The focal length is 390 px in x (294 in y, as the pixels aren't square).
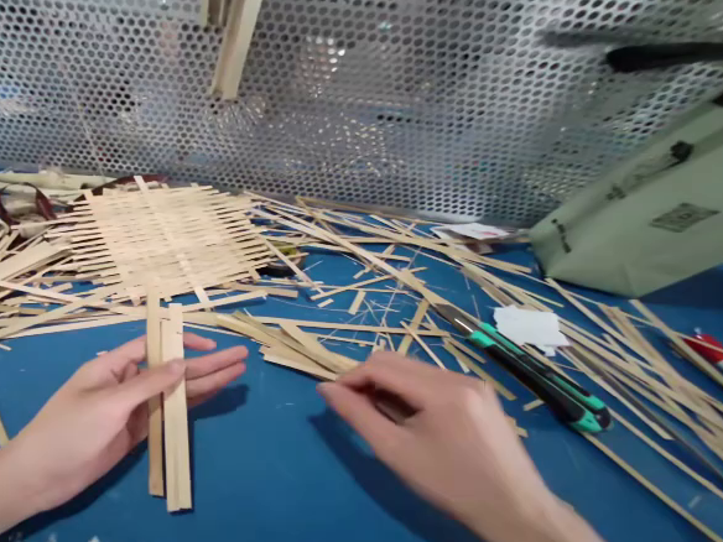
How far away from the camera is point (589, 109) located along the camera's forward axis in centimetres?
57.0

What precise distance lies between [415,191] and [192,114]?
1.076 feet

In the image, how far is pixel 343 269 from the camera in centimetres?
50.9

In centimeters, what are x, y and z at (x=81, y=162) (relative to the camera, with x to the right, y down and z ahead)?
(-36.1, -20.5, 45.1)

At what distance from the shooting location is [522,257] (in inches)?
26.07

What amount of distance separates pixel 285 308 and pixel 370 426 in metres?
0.194

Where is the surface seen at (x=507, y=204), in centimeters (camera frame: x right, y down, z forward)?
(17.5, -11.6, 67.7)

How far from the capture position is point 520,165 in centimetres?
62.7

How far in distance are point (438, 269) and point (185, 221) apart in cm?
31.7

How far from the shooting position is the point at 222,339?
344mm

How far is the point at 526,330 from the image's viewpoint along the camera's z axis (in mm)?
508

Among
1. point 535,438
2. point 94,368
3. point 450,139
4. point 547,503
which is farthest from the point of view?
point 450,139

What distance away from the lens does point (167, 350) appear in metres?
0.233

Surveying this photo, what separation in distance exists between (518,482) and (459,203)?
0.496 meters

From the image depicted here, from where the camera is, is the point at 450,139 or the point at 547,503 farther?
the point at 450,139

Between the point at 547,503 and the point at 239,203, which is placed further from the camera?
the point at 239,203

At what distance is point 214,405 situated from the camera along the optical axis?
0.291 metres

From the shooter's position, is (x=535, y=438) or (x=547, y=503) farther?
(x=535, y=438)

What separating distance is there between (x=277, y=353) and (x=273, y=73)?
38.5cm

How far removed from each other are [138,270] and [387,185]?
0.385m

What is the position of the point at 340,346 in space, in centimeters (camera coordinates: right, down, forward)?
(-1.9, 9.7, 40.4)

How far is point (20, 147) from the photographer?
419 millimetres

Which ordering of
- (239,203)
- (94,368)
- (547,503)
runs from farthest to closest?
(239,203) > (547,503) > (94,368)
